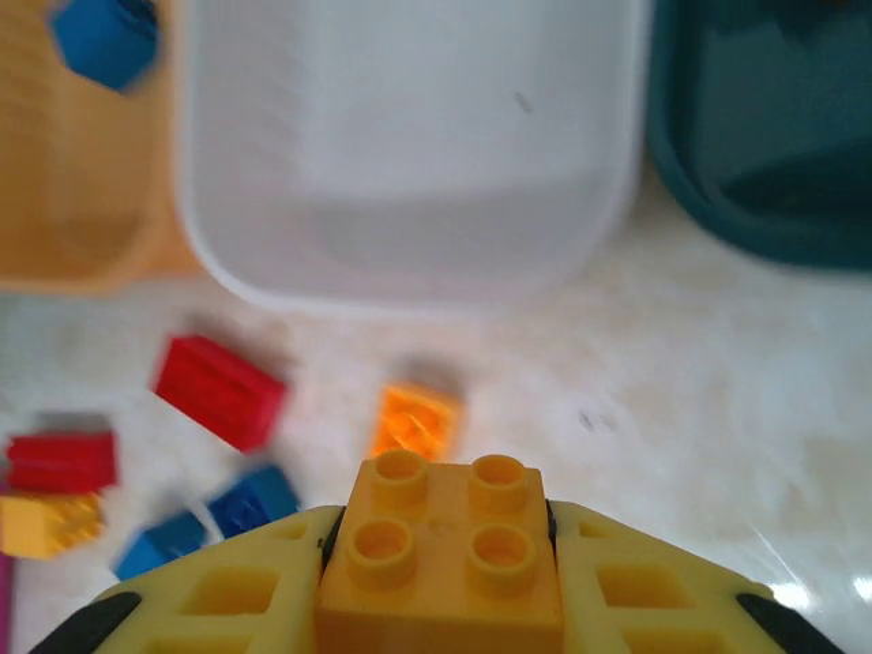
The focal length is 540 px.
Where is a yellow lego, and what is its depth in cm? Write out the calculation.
Location: (44, 525)
Edges: (50, 496), (50, 557)
Size in pixels = 557 - 496 = 61 px
Actual size ~ 3.2 cm
Distance = focal length * actual size / size in pixels = 540 * 3.2 / 61 = 28.3 cm
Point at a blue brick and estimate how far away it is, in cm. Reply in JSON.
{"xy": [177, 537], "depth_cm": 27.0}
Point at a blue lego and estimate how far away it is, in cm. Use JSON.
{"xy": [106, 37], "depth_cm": 25.3}
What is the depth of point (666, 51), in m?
0.14
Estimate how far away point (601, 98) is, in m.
0.21
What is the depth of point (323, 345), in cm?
25.8
